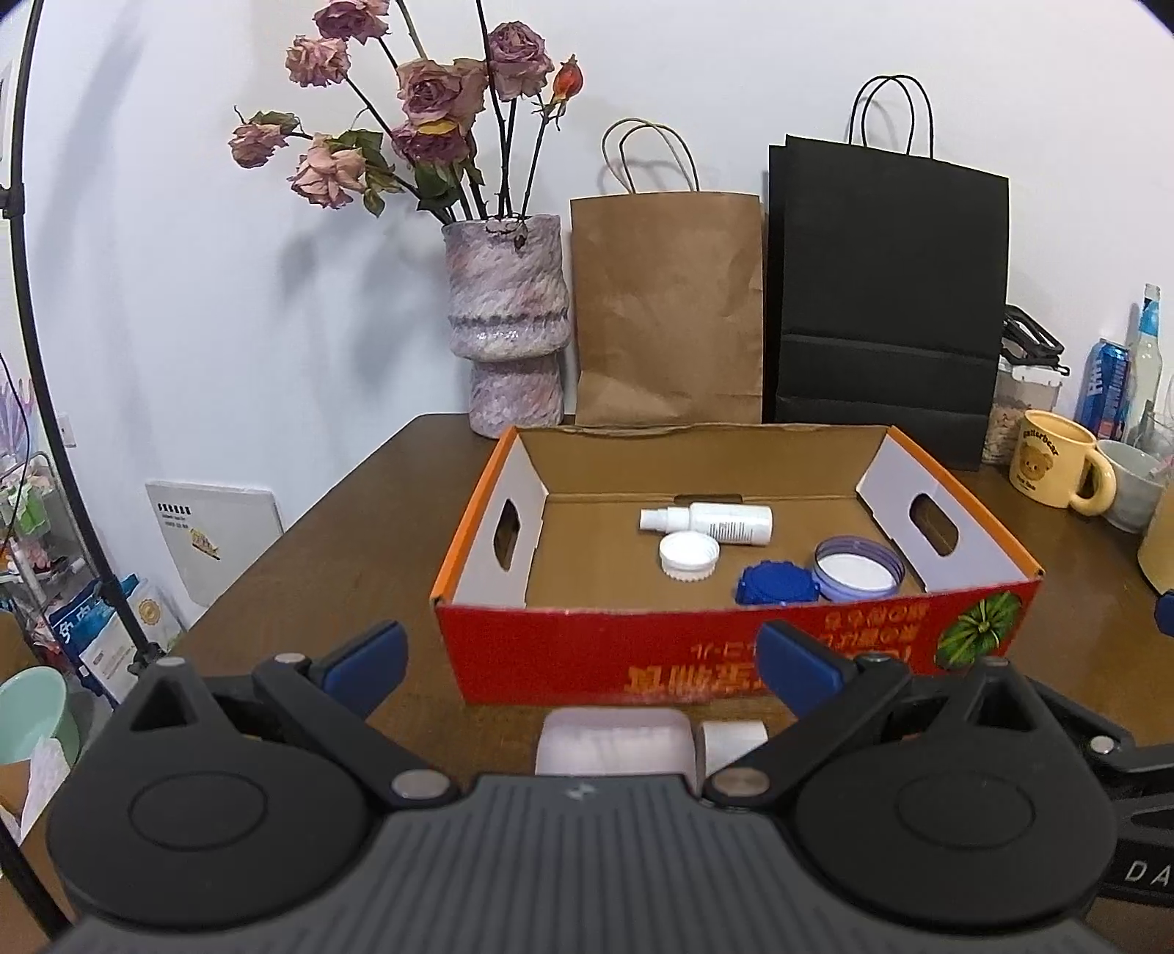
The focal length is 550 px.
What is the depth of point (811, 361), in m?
0.50
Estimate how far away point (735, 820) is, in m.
0.05
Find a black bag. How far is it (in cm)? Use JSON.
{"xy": [886, 249], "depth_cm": 43.9}
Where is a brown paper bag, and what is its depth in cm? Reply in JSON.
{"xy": [666, 266], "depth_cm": 53.8}
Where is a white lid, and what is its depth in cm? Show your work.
Location: (687, 555)
Edges: (660, 556), (717, 556)
Apparent size = 717 - 660 = 57 px
Actual size ≈ 4.0 cm
Depth = focal length × actual size / apparent size = 550 × 4.0 / 57 = 38.6 cm
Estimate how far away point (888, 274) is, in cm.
44.9
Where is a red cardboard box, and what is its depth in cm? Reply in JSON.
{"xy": [544, 501], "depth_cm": 45.3}
